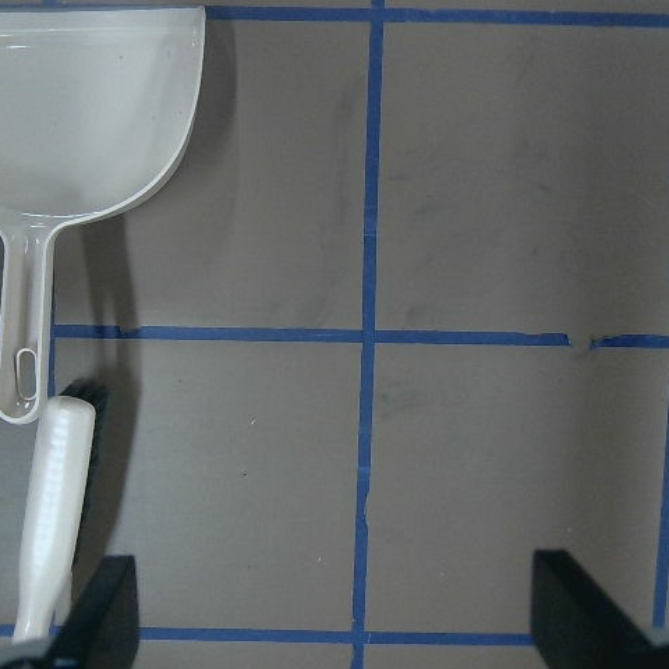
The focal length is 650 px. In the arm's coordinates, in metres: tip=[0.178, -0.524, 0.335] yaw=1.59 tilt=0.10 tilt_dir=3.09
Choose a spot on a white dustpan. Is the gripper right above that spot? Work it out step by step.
White dustpan: pixel (32, 124)
Going straight down, the gripper lands at: (301, 410)
Gap right in the picture: about -0.195 m
Gap up in the picture: about 0.219 m
Picture right, in the arm's axes = (cos(yaw), sin(yaw)) = (cos(1.59), sin(1.59)) = (-0.019, 1.000)
Picture up, in the arm's axes = (-sin(yaw), cos(yaw)) = (-1.000, -0.019)
Move = gap right * picture right + gap up * picture up = -0.195 * (-0.019, 1.000) + 0.219 * (-1.000, -0.019) = (-0.215, -0.199) m
Target = tip + move = (0.178, -0.524) + (-0.215, -0.199) = (-0.037, -0.723) m
Length of the move = sqrt((-0.215)^2 + (-0.199)^2) = 0.293 m
Lined up (within 0.02 m)? 0.293 >= 0.02, so no
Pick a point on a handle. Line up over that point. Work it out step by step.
Handle: pixel (22, 347)
Going straight down, the gripper lands at: (301, 410)
Gap right in the picture: about -0.180 m
Gap up in the picture: about 0.054 m
Picture right, in the arm's axes = (cos(yaw), sin(yaw)) = (cos(1.59), sin(1.59)) = (-0.019, 1.000)
Picture up, in the arm's axes = (-sin(yaw), cos(yaw)) = (-1.000, -0.019)
Move = gap right * picture right + gap up * picture up = -0.180 * (-0.019, 1.000) + 0.054 * (-1.000, -0.019) = (-0.051, -0.181) m
Target = tip + move = (0.178, -0.524) + (-0.051, -0.181) = (0.127, -0.705) m
Length of the move = sqrt((-0.051)^2 + (-0.181)^2) = 0.188 m
Lined up to begin with (within 0.02 m)? 0.188 >= 0.02, so no
